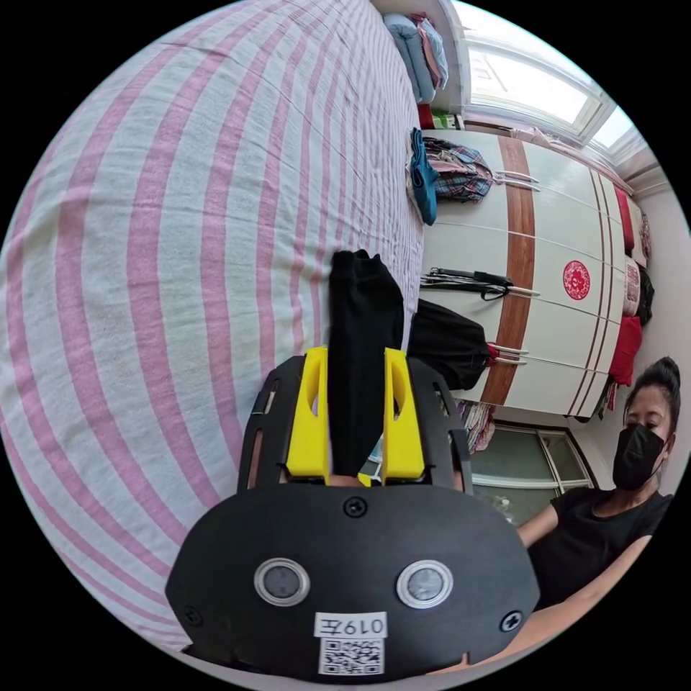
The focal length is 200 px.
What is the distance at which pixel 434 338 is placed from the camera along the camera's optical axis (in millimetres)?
1503

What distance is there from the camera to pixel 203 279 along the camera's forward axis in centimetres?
8.8

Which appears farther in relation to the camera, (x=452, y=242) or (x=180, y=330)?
(x=452, y=242)

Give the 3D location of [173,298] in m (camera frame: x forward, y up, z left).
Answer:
(0.075, 0.025, 0.085)

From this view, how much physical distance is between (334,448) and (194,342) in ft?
0.83

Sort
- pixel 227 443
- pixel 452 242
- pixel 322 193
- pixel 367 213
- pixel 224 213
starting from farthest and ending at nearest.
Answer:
pixel 452 242
pixel 367 213
pixel 322 193
pixel 227 443
pixel 224 213

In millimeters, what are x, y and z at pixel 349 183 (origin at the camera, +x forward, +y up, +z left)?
(209, 212, -2)

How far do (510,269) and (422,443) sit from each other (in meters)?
1.85

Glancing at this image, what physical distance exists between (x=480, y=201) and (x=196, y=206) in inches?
76.20

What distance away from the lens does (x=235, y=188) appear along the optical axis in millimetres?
85

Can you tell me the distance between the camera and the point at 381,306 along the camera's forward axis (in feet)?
1.10

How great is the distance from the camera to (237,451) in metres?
0.13

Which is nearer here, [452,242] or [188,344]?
[188,344]

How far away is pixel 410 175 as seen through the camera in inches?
19.83

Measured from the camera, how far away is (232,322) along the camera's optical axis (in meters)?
0.11

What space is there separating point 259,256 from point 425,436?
5.42 inches

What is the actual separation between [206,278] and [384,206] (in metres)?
0.40

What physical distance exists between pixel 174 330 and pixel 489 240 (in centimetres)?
188.7

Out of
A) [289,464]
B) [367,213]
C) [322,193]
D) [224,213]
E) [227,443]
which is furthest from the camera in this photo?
[367,213]

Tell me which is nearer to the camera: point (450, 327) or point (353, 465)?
point (353, 465)

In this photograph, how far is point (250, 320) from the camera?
12.4 cm

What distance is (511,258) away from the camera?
3.955ft

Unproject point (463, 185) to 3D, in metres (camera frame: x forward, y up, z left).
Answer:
(1.050, 1.212, -0.850)
